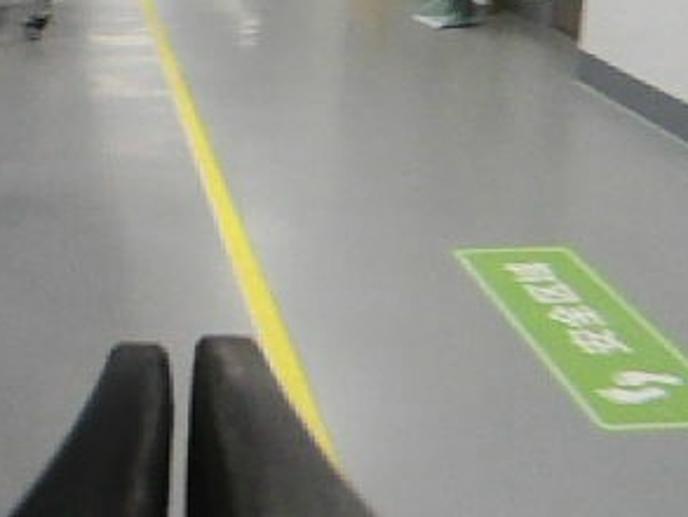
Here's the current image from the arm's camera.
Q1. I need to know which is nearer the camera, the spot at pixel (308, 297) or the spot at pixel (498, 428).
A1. spot at pixel (498, 428)

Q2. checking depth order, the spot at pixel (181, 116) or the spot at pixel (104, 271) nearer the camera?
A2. spot at pixel (104, 271)

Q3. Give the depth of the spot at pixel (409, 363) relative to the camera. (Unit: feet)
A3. 7.2

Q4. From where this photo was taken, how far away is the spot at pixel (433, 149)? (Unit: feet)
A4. 11.1

